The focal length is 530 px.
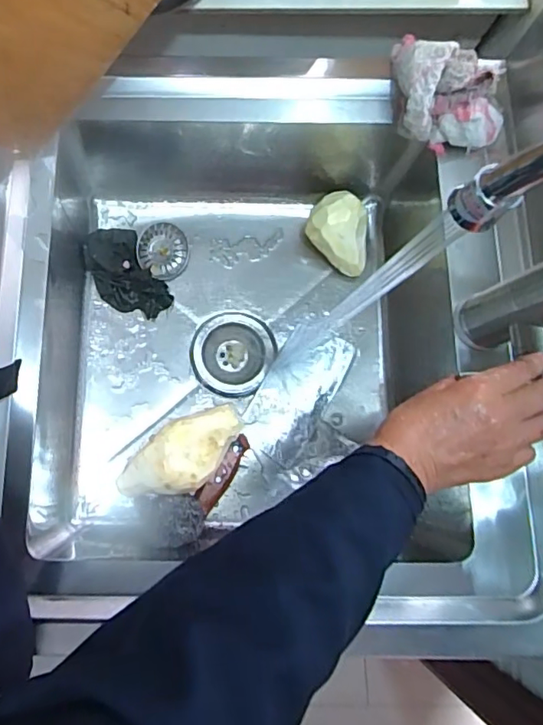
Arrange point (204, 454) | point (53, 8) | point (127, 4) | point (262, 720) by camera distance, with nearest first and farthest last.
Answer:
point (262, 720) < point (53, 8) < point (127, 4) < point (204, 454)

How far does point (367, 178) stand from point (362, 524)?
52.4cm

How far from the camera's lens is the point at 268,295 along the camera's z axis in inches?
28.88

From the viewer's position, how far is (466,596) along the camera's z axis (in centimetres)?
52.1

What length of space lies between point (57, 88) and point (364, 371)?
19.37 inches

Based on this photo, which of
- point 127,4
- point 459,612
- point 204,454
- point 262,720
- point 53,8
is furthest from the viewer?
point 204,454

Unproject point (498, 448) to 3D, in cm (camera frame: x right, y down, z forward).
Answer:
(15.8, 5.9, 41.3)

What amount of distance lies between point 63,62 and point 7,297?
22.6cm

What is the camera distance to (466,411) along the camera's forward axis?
0.408m

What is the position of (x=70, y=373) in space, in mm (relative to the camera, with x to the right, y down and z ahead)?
(-265, 13, 663)

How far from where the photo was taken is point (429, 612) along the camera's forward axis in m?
0.506

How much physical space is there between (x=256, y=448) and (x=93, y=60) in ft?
1.540

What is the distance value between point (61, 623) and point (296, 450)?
0.335m

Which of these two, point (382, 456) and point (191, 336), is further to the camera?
point (191, 336)

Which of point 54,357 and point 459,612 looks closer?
point 459,612

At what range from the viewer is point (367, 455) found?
398 millimetres

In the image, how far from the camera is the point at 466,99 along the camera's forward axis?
547 millimetres

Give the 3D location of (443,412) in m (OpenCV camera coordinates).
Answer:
(0.120, 0.034, 0.411)

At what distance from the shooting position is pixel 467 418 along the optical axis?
1.336 ft

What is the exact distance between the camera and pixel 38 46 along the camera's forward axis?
0.411 metres

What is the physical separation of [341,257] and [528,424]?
1.173 ft

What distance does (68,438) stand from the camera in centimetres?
63.8
